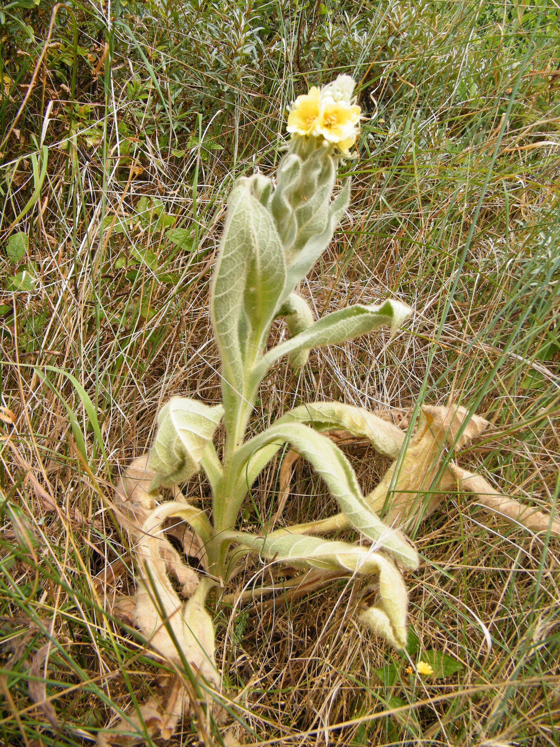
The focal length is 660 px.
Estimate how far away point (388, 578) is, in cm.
39.9
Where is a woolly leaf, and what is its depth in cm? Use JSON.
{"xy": [243, 288], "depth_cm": 42.2}
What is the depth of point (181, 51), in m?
0.639
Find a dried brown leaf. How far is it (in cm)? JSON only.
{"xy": [424, 464], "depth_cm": 50.1}
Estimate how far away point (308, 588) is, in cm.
46.3
